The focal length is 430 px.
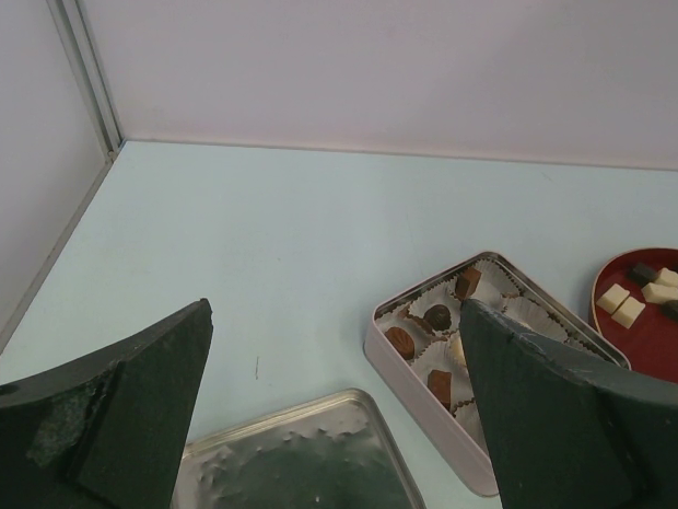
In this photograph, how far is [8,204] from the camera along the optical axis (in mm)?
460

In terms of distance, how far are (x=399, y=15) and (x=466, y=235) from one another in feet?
1.001

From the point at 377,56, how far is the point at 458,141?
19.6 cm

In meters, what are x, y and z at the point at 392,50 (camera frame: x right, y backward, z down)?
(0.074, -0.599, -0.285)

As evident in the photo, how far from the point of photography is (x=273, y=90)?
0.633 metres

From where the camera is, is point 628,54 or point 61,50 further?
point 628,54

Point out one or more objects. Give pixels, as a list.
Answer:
- square metal tin (418, 378)

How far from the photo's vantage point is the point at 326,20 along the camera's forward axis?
0.570m

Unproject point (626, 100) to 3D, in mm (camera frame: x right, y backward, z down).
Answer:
(442, -654, -238)

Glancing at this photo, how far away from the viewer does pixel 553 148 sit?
712mm

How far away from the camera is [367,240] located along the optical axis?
551 millimetres

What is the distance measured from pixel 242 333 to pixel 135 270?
0.153m

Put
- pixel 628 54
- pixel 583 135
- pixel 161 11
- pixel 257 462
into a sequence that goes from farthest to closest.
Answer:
pixel 583 135 > pixel 628 54 > pixel 161 11 > pixel 257 462

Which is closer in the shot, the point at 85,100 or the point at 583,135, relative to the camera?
the point at 85,100

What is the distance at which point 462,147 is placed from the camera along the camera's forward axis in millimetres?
707

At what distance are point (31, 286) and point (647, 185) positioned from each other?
2.966ft

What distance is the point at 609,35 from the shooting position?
58.9cm

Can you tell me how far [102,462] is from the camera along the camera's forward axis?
8.1 cm
